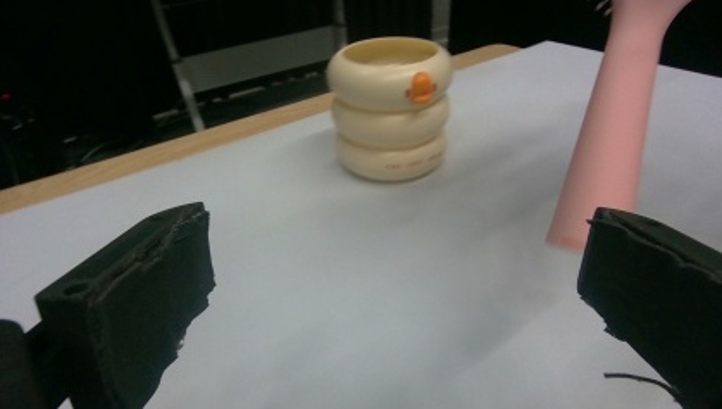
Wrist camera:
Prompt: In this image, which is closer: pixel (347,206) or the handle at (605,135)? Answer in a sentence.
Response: The closer one is the handle at (605,135).

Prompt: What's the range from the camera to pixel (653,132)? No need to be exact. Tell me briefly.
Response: Depth: 373 mm.

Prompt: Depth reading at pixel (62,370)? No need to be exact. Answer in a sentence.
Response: I'd estimate 55 mm.

